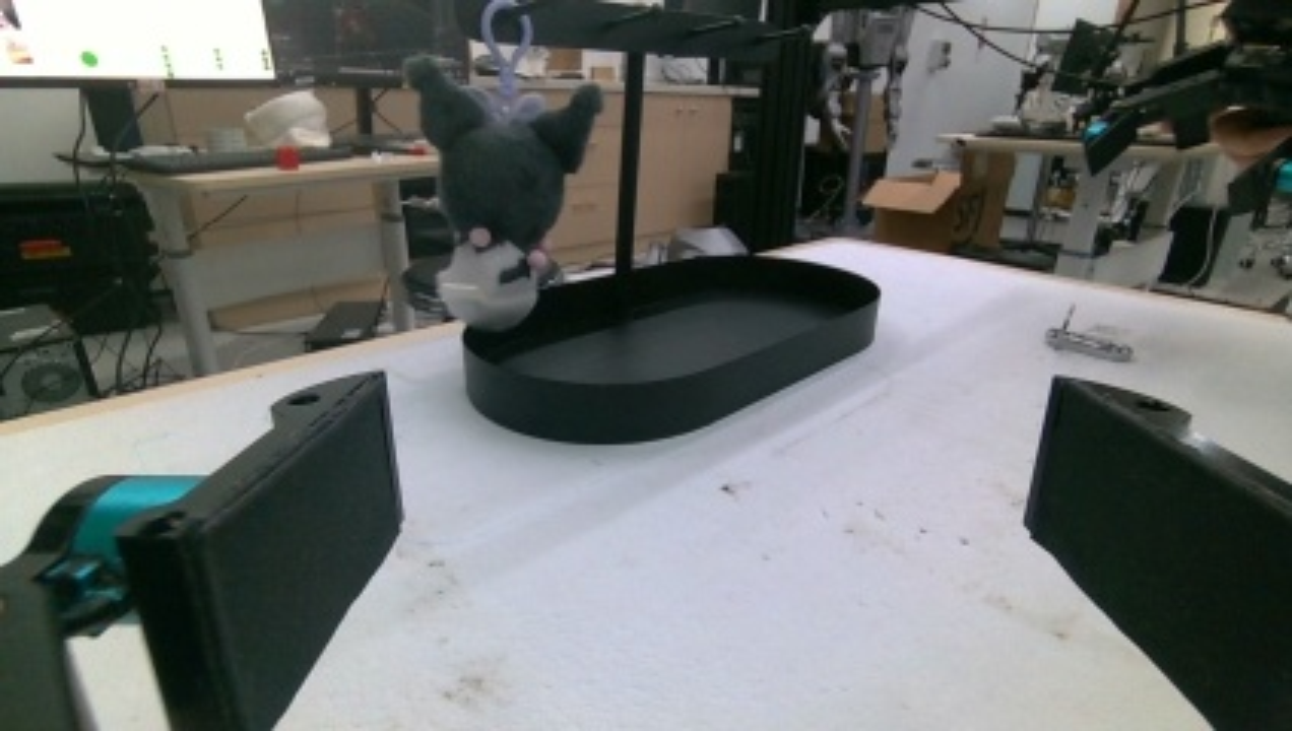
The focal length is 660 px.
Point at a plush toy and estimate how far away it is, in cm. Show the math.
Location: (510, 144)
Edge pixels: (462, 318), (501, 99)
Span in pixels = √((501 - 462)² + (318 - 99)²) = 222 px
Actual span ≈ 11.5 cm
Depth = focal length × actual span / span in pixels = 660 × 11.5 / 222 = 34.2 cm
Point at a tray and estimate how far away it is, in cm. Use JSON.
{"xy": [647, 348], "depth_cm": 41.4}
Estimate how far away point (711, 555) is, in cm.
22.9
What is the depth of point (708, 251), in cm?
235.7
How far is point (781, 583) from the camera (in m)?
0.217
